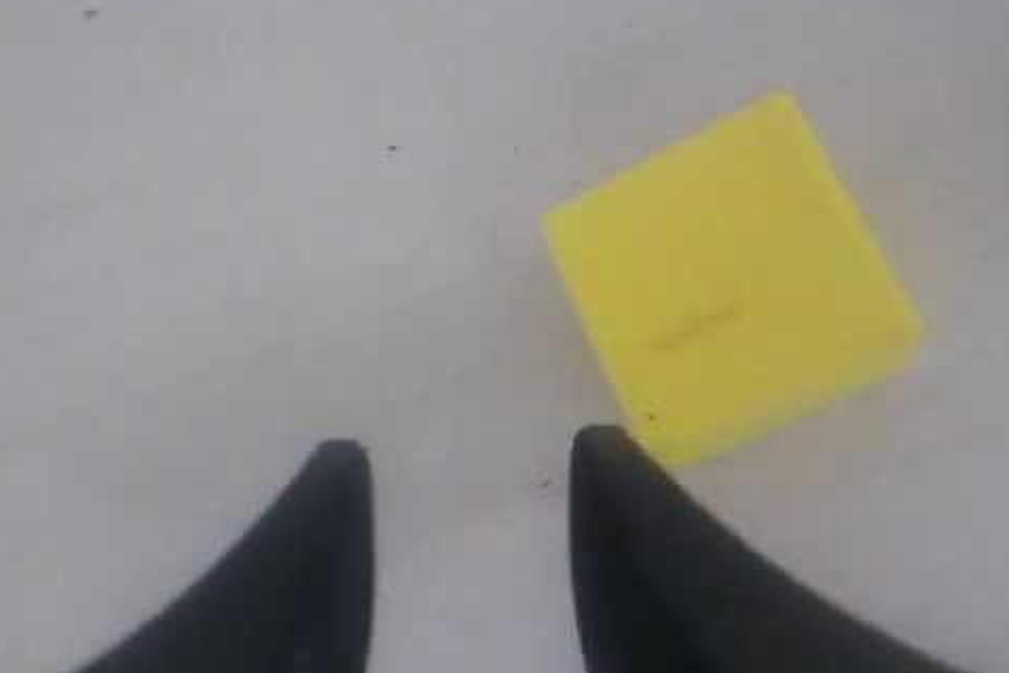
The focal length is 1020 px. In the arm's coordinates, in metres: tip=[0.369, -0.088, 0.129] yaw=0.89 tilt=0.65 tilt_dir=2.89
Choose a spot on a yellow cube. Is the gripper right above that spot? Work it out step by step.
Yellow cube: at (732, 286)
Going straight down, the gripper lands at: (613, 544)
Error right in the picture ~ 0.035 m
Error up in the picture ~ 0.055 m
Picture right, in the arm's axes = (cos(yaw), sin(yaw)) = (cos(0.89), sin(0.89)) = (0.629, 0.777)
Picture up, in the arm's axes = (-sin(yaw), cos(yaw)) = (-0.777, 0.629)
Move = error right * picture right + error up * picture up = 0.035 * (0.629, 0.777) + 0.055 * (-0.777, 0.629) = (-0.021, 0.062) m
Goal = tip + move = (0.369, -0.088) + (-0.021, 0.062) = (0.348, -0.026) m
Distance to move = sqrt((-0.021)**2 + 0.062**2) = 0.065 m
Lined up (within 0.02 m)? 0.065 >= 0.02, so no
